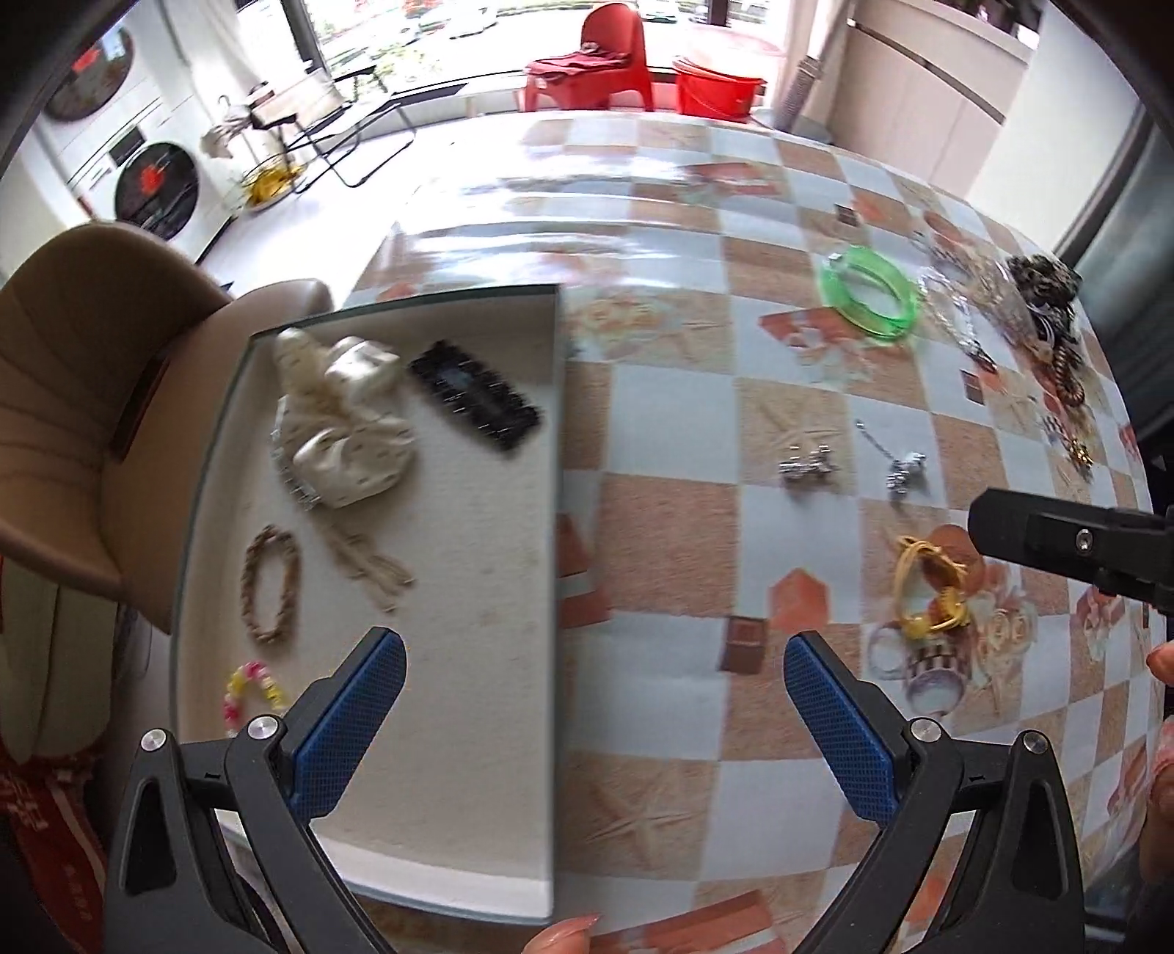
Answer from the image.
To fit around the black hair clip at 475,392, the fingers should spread 2.8 cm.
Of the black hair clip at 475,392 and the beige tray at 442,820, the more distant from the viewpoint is the black hair clip.
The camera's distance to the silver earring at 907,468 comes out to 20.7 cm.
